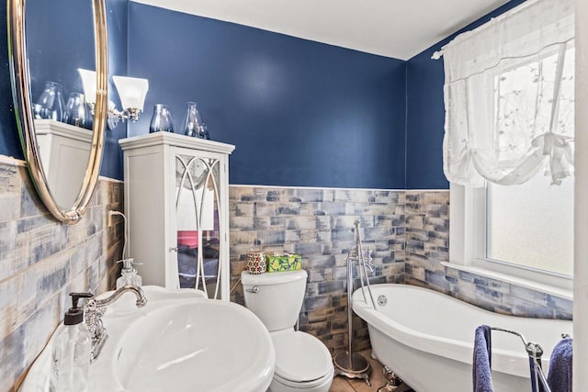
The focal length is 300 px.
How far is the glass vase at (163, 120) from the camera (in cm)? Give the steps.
Opposite edges: (160, 103), (160, 131)
Actual span ~ 15.8 cm
Span in the image = 131 - 103 = 28 px
Depth = focal length * actual span / span in the image = 300 * 15.8 / 28 = 169.3 cm
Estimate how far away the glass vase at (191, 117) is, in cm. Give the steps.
Opposite edges: (195, 102), (191, 136)
Actual span ~ 20.7 cm
Span in the image = sqrt((195 - 191)**2 + (136 - 102)**2) = 34 px
Depth = focal length * actual span / span in the image = 300 * 20.7 / 34 = 182.6 cm
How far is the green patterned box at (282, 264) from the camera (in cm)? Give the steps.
Opposite edges: (267, 263), (301, 262)
Actual span ~ 24.4 cm
Span in the image = sqrt((301 - 267)**2 + (263 - 262)**2) = 34 px
Depth = focal length * actual span / span in the image = 300 * 24.4 / 34 = 215.3 cm
